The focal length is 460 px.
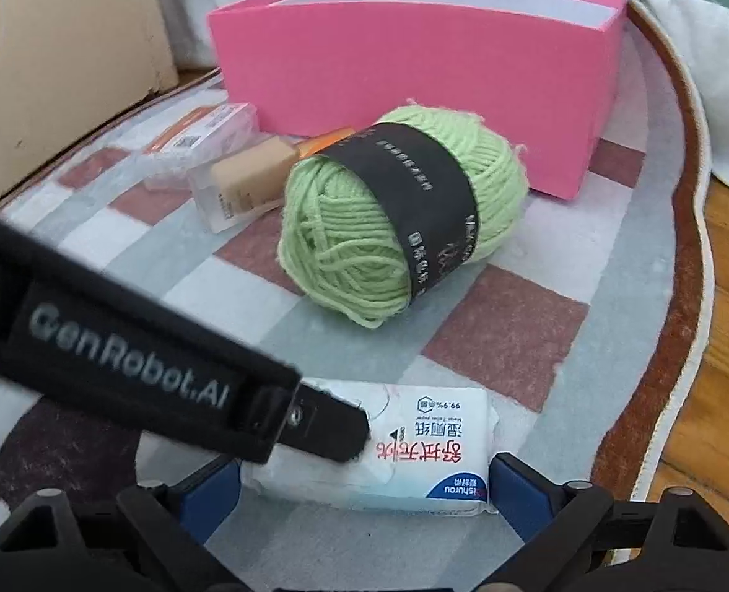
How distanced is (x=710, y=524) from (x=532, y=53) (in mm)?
218

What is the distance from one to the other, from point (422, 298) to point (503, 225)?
0.164 ft

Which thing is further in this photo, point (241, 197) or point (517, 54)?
point (241, 197)

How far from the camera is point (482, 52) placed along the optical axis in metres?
0.216

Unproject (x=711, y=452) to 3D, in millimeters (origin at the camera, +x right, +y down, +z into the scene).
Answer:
(149, 61, 146)

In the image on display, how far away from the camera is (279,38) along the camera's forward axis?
277 millimetres

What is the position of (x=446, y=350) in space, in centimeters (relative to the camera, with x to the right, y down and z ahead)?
(3.4, 2.3, 19.0)

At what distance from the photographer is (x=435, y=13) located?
0.212 meters

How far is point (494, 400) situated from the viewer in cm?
17.1

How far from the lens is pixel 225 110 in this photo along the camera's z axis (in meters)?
0.323

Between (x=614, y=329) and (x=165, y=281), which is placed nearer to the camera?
(x=614, y=329)

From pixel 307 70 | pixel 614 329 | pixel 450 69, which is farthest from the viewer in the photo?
pixel 307 70

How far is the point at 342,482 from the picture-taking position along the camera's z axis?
0.132 m

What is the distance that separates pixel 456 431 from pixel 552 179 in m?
0.174

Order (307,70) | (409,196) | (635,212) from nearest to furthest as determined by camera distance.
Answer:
(409,196) < (635,212) < (307,70)

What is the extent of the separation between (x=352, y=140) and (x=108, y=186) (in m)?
0.255

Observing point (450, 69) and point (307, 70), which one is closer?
point (450, 69)

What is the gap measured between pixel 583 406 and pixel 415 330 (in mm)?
78

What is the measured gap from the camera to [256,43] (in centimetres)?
29.0

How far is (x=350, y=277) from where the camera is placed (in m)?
0.175

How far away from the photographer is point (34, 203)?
33.7cm

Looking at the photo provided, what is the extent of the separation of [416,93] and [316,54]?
0.243 feet

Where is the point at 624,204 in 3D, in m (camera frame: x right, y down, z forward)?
(0.167, -0.064, 0.261)
